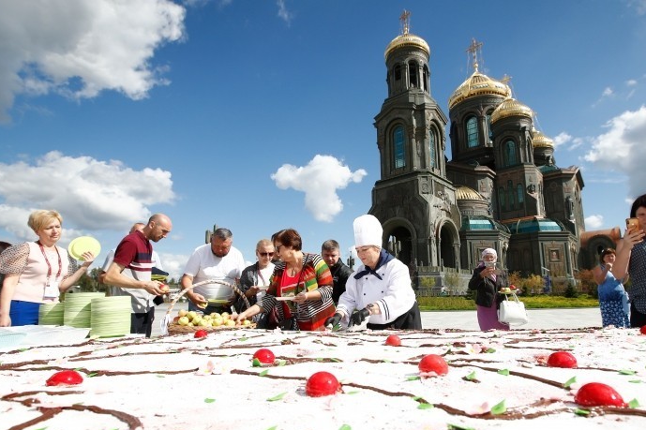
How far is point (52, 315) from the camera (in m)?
3.752
